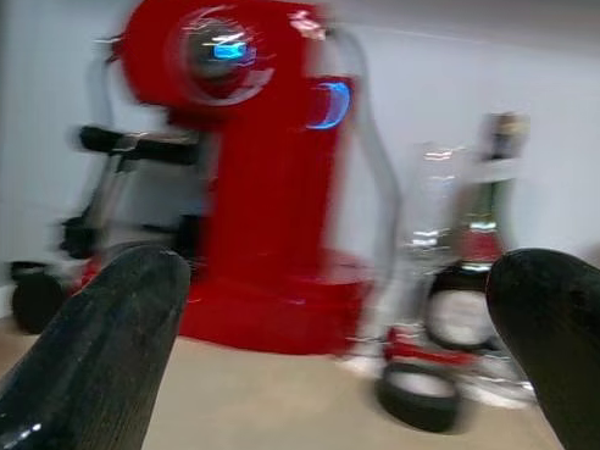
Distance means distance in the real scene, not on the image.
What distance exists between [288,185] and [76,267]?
0.703 feet

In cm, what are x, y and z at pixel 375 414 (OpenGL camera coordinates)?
(4.9, -12.3, -31.6)

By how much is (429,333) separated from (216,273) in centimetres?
21.7

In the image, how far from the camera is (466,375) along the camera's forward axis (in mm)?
400

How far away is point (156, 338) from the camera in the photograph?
0.269 feet

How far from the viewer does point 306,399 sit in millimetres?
319

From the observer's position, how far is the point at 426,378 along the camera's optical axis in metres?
0.354

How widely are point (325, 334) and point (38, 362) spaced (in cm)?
35.3

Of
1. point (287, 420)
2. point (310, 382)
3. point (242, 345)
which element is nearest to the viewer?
point (287, 420)

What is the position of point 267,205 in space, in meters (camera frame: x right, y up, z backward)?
(-0.027, 0.016, -0.397)

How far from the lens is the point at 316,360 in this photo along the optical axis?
382 millimetres

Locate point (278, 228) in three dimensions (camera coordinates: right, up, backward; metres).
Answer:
(-0.018, -0.003, -0.398)

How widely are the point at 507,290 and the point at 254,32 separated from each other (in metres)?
0.344

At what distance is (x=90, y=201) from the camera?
0.468m

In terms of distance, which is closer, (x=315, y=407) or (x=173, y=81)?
(x=315, y=407)

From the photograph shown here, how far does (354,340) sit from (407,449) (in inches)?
5.96

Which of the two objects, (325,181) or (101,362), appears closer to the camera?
(101,362)

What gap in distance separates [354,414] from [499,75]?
1.406ft

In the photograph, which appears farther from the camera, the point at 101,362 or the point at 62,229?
the point at 62,229

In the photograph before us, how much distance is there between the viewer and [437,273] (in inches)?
18.45

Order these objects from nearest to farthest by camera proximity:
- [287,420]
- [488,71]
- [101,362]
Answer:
1. [101,362]
2. [287,420]
3. [488,71]

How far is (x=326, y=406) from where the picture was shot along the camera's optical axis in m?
0.313

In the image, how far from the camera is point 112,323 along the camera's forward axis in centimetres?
6.7
